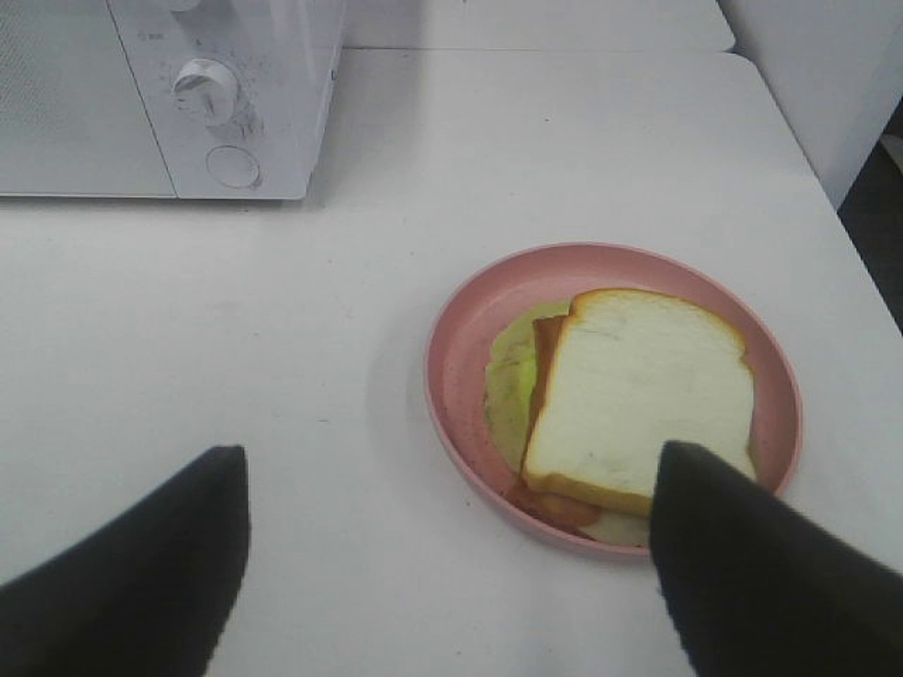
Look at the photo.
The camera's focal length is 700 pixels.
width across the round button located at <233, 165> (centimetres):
3
